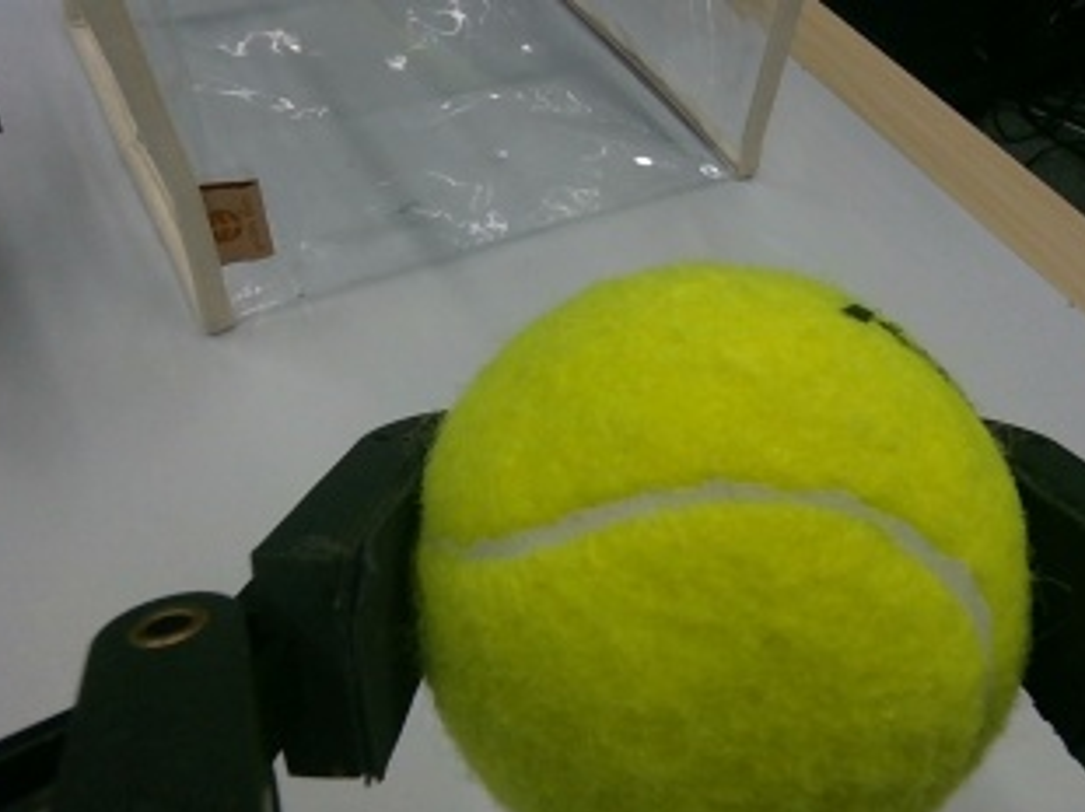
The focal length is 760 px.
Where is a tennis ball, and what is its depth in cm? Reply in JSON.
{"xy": [722, 568], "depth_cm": 6.0}
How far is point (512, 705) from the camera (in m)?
0.065
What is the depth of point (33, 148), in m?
0.311
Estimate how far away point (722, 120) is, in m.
0.376
